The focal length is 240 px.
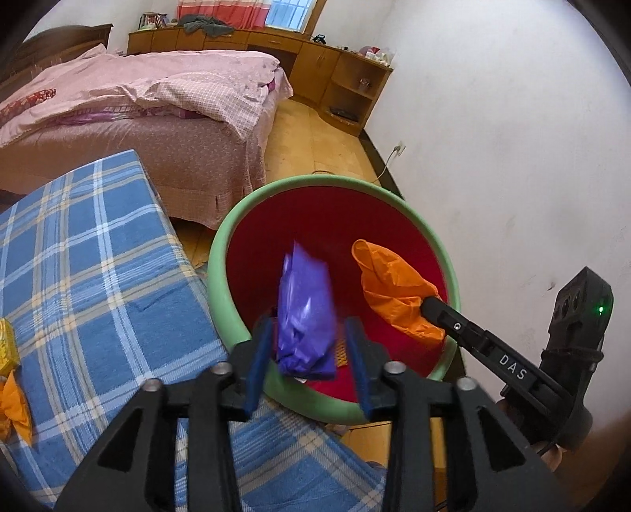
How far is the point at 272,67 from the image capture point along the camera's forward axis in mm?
1240

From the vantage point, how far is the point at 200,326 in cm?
14.9

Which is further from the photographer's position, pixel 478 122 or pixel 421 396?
pixel 478 122

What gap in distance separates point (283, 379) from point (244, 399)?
0.061 m

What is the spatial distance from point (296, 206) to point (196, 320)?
16.0 cm

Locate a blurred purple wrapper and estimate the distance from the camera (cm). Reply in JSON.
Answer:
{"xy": [306, 311], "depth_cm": 11.3}

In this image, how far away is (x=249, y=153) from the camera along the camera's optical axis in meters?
0.625

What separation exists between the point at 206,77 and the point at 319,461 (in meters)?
0.862

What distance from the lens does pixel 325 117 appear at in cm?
216.7

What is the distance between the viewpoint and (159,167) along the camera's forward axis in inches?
22.65

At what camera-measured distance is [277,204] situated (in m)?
0.238

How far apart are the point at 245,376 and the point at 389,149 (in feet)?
5.918

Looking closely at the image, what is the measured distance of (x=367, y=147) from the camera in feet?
6.335

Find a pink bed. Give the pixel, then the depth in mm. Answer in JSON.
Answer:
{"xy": [158, 102], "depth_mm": 469}

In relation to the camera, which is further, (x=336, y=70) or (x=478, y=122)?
(x=336, y=70)

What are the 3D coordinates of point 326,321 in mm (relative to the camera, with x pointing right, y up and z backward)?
(7, -29, -112)

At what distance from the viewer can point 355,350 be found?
3.63 inches

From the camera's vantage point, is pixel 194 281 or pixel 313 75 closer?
pixel 194 281

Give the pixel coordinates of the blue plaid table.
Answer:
(91,284)

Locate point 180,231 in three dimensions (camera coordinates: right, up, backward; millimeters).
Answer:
(-483, 105, -794)
